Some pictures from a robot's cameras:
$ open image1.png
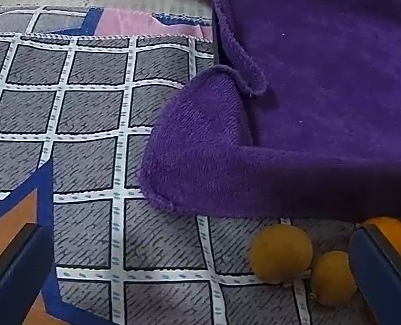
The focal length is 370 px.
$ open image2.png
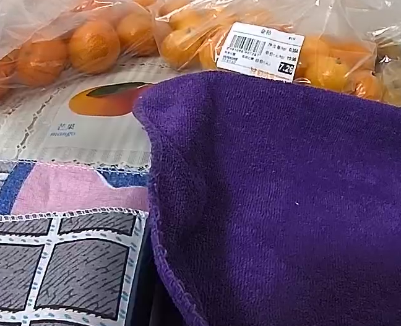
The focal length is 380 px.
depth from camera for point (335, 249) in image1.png about 0.175 meters
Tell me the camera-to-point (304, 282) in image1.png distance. about 0.164 meters
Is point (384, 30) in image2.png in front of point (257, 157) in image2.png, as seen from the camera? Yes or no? no
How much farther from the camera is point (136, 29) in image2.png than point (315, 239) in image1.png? 0.111 meters
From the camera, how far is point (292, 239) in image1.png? about 0.154 meters
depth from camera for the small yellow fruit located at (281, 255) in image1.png about 0.152 meters
